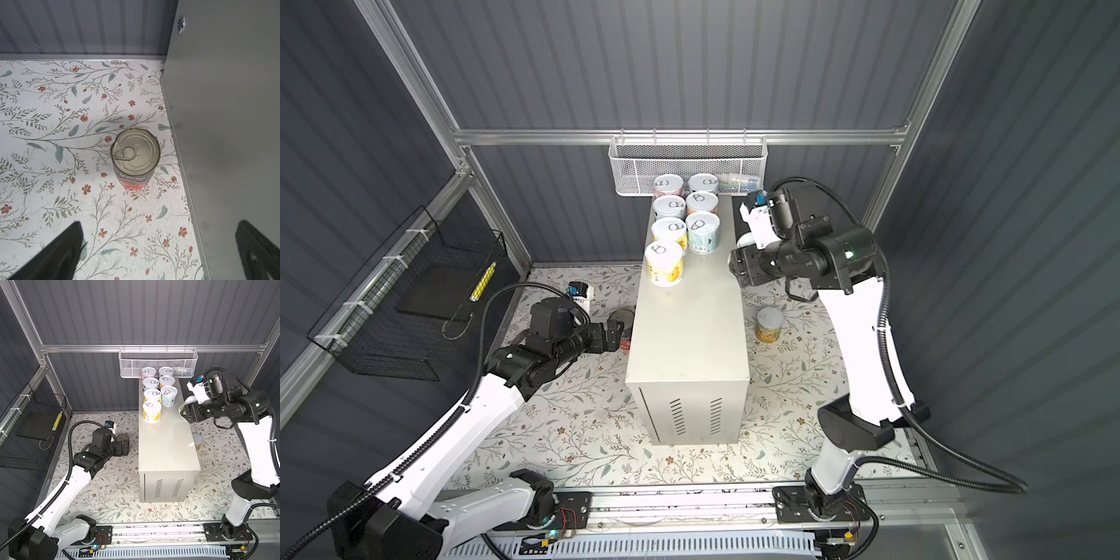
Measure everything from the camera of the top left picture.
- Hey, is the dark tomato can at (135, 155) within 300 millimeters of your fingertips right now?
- Yes.
